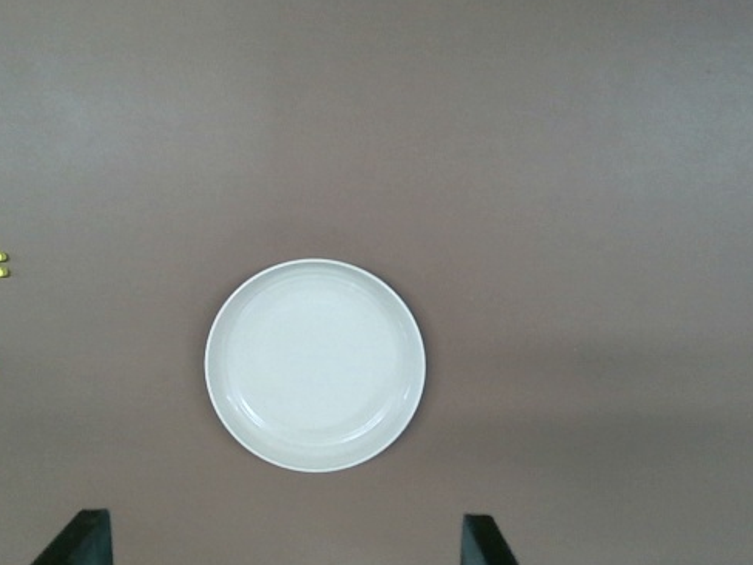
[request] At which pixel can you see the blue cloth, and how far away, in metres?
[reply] I don't see any blue cloth in this image.
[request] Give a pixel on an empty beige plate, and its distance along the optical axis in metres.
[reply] (315, 365), 0.56 m
